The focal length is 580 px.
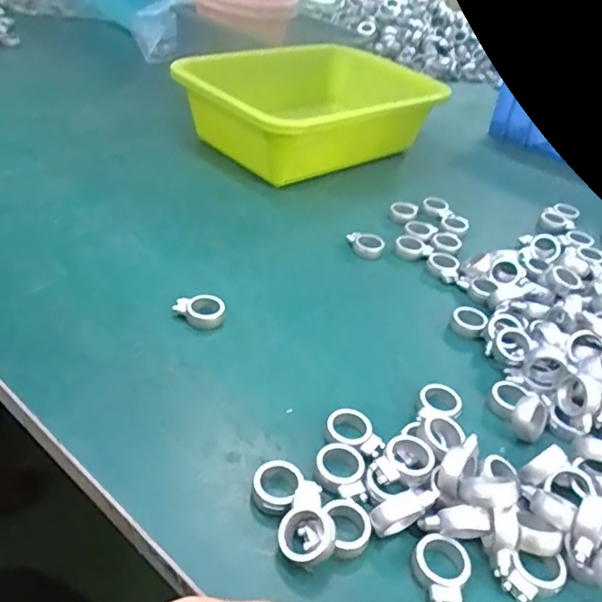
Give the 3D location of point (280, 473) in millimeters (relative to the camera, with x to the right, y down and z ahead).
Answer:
(-11, 89, 300)

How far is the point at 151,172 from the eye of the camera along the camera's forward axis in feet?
1.85

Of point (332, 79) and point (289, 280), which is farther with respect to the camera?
point (332, 79)

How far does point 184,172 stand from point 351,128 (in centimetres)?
17.0

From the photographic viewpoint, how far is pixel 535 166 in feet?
2.29

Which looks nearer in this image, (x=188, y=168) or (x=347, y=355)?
(x=347, y=355)

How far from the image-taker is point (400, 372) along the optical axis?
390mm

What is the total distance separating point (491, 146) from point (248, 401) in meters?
0.55

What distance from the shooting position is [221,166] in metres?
0.60

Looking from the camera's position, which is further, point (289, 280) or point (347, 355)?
point (289, 280)

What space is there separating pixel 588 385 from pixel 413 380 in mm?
104

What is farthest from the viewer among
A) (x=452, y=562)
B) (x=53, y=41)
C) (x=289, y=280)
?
(x=53, y=41)

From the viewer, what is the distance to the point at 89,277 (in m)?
0.43

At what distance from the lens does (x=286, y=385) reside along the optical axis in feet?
1.18

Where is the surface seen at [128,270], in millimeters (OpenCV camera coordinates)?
(-130, -23, 441)

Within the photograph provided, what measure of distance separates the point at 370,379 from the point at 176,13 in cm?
73.4

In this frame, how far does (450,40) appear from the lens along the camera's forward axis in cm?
98.1

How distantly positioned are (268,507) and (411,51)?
0.85 metres

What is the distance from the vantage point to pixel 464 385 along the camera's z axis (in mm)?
385

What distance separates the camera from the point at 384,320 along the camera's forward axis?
43.2 cm

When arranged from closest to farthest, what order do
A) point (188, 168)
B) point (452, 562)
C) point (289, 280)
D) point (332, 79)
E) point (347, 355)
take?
point (452, 562)
point (347, 355)
point (289, 280)
point (188, 168)
point (332, 79)

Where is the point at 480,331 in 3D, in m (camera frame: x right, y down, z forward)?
(0.129, 0.022, 0.421)

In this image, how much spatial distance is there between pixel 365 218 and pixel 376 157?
121 millimetres
